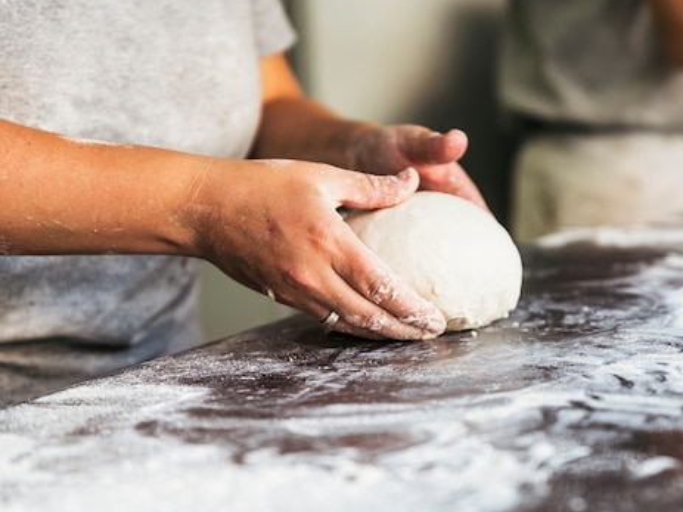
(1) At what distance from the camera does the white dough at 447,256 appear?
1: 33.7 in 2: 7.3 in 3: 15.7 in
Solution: 1
